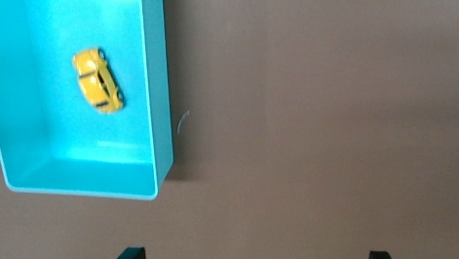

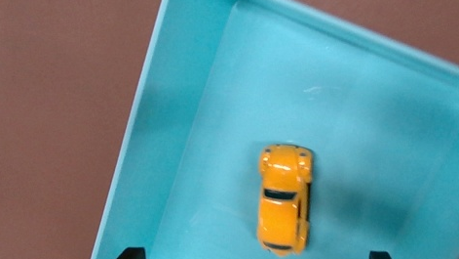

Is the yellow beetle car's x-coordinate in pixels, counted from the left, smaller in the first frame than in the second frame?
Yes
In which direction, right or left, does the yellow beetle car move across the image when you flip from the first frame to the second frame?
Right
